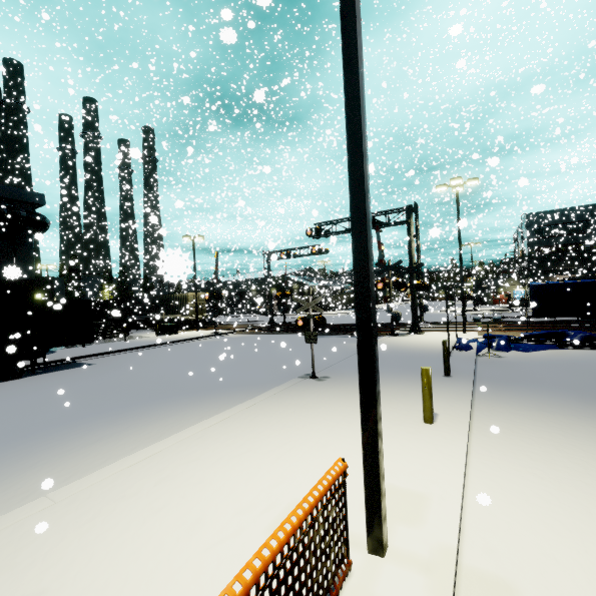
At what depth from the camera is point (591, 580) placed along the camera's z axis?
3.19 m

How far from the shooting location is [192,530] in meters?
3.85

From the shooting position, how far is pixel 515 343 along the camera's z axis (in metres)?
16.6

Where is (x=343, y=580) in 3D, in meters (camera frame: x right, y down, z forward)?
(0.42, 2.67, 3.03)

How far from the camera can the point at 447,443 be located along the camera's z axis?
5905 millimetres

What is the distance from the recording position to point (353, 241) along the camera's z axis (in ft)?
11.3

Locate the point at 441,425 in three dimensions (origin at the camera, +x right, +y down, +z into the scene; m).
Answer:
(2.95, 2.64, 6.69)

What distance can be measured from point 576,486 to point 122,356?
21561 millimetres

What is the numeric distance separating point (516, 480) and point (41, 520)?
22.0ft

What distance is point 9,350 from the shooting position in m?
5.33

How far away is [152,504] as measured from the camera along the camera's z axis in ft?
14.4

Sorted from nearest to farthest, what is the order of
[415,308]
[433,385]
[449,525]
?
1. [449,525]
2. [433,385]
3. [415,308]

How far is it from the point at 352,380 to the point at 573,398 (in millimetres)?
5763

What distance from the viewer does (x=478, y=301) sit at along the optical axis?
63.9 m

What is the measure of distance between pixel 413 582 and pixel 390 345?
1529cm

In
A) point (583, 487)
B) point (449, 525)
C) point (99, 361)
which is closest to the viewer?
point (449, 525)

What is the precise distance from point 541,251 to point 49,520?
2571 inches

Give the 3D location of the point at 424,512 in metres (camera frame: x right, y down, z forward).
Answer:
(1.56, 2.67, 4.02)

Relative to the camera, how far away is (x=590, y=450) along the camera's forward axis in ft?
18.9

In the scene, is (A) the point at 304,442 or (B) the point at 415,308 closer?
(A) the point at 304,442

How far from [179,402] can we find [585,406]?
425 inches

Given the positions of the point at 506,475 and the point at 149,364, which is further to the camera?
the point at 149,364

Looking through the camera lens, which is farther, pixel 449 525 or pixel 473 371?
pixel 473 371
